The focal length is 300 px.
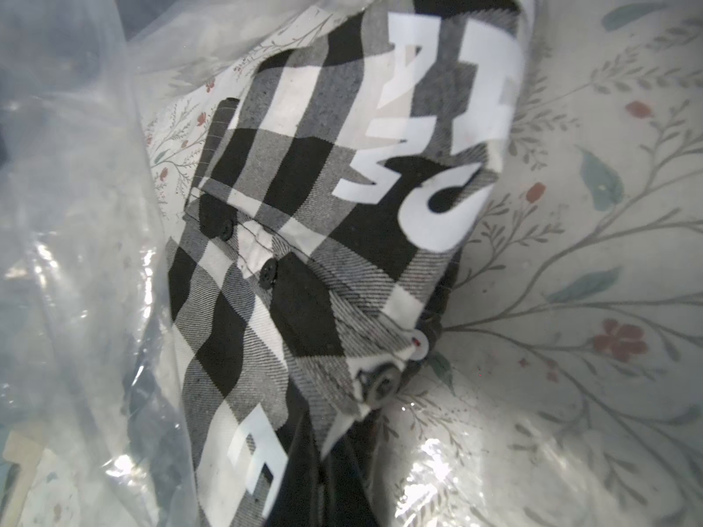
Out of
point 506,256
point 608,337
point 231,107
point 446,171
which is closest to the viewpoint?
point 446,171

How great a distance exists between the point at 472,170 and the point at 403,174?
0.027m

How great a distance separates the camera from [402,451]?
157 millimetres

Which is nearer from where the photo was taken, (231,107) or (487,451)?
(487,451)

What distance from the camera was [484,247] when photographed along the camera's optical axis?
0.160 meters

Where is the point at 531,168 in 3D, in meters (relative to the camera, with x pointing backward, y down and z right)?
(-0.159, -0.045, 0.090)

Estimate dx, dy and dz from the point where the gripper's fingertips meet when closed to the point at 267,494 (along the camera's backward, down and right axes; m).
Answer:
(-0.025, 0.040, -0.026)

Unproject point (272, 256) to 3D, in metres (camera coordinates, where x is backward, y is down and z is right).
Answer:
(-0.153, -0.004, -0.043)

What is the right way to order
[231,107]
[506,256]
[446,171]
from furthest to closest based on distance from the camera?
[231,107]
[506,256]
[446,171]

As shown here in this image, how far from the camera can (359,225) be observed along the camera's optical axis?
121 millimetres

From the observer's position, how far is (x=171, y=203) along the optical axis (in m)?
0.298

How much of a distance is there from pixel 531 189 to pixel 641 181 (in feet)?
0.128

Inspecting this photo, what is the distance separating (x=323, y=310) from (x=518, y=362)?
0.097 m

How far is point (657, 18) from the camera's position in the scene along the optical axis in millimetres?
149

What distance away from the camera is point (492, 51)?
109mm

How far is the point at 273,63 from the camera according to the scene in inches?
7.92

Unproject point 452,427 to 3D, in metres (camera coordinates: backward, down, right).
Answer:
(-0.150, 0.074, 0.048)

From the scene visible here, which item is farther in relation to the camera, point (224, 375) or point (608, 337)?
point (224, 375)

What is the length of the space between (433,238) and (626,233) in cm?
9.9

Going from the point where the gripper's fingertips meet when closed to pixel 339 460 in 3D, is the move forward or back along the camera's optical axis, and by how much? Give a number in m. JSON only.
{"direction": "back", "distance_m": 0.023}

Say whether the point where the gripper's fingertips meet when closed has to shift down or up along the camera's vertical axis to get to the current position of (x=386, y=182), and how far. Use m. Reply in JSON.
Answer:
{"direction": "up", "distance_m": 0.080}

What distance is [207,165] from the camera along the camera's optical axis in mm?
234

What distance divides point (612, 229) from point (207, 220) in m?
0.232

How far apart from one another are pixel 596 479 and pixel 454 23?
0.175 metres

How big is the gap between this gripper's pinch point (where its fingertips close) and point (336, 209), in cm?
8.2

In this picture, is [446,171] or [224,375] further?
[224,375]

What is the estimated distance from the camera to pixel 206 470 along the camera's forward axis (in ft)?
0.530
